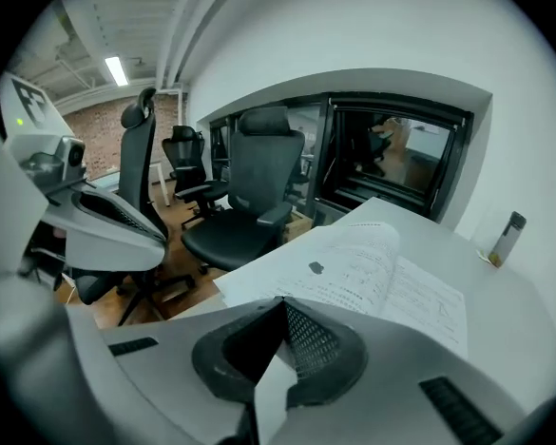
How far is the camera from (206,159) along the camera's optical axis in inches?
104.61

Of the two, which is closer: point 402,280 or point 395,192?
point 402,280

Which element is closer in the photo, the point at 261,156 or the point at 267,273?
the point at 267,273

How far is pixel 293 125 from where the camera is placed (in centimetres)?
125.3

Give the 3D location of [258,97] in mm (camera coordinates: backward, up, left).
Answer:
(-1088, 1152, 189)

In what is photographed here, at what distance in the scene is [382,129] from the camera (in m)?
1.05

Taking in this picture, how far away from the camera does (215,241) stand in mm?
731

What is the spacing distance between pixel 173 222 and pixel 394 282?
2348mm

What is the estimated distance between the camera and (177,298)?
2.914ft

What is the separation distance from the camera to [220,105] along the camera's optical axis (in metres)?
1.40

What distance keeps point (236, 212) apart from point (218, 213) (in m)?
0.14

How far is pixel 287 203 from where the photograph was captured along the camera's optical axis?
0.69 metres

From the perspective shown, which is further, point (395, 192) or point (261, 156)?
point (395, 192)

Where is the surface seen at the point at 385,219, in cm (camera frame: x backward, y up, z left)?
(-38.5, 1.3, -33.5)

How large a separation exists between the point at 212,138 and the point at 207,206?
2278 mm

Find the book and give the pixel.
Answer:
[371,265]

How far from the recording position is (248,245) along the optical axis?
70.7cm

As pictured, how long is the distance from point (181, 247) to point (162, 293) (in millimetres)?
593
